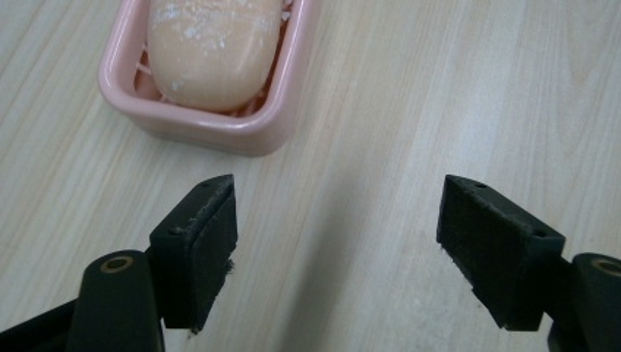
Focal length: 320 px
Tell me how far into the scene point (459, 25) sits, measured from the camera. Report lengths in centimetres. ~17.9 cm
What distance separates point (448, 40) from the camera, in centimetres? ~17.7 cm
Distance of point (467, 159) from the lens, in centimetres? ~16.5 cm
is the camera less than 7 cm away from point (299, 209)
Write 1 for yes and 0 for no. 0
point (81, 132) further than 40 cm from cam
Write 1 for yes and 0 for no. 0
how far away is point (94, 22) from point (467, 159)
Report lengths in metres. ~0.219 m
